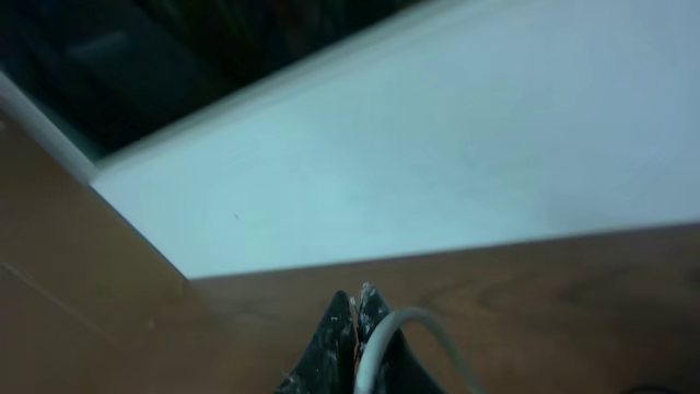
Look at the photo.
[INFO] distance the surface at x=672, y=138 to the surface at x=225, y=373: 74.8 centimeters
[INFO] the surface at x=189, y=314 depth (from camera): 84.0 centimeters
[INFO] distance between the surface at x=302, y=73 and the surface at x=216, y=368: 55.1 centimeters
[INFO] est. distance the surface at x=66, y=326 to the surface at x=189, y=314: 24.1 centimeters
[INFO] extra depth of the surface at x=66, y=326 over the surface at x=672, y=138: 33.4 centimeters
